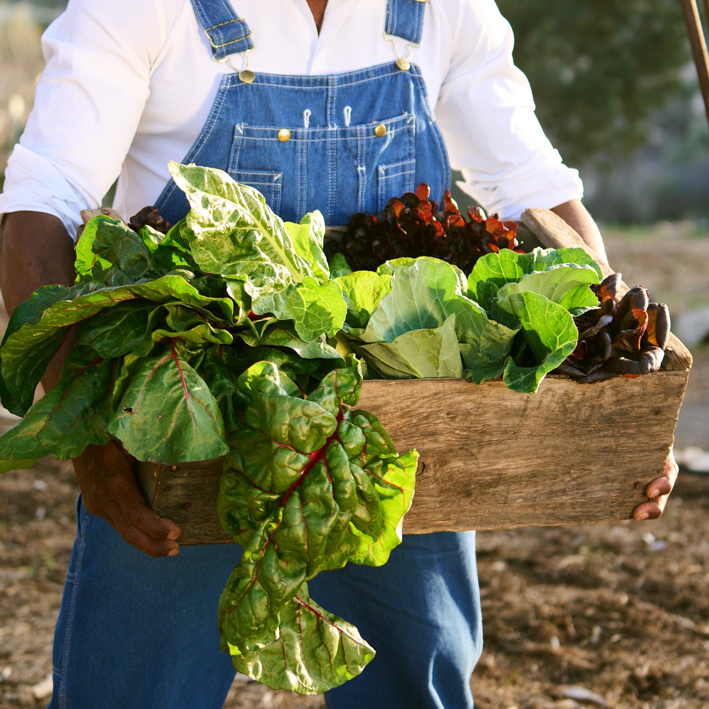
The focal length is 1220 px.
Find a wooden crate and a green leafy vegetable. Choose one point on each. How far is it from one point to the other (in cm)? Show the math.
Wooden crate: at (494, 448), depth: about 117.9 cm
Green leafy vegetable: at (304, 518), depth: about 104.3 cm
Offset in the image plane: about 18.4 cm
Depth offset = 117.9 - 104.3 = 13.6 cm
Distance = sqrt(offset in the image plane^2 + depth offset^2) = sqrt(18.4^2 + 13.6^2) = 22.9 cm
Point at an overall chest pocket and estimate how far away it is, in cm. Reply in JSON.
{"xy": [325, 165], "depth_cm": 141.1}
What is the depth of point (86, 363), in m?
1.101
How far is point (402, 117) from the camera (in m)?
1.446
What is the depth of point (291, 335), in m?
1.087
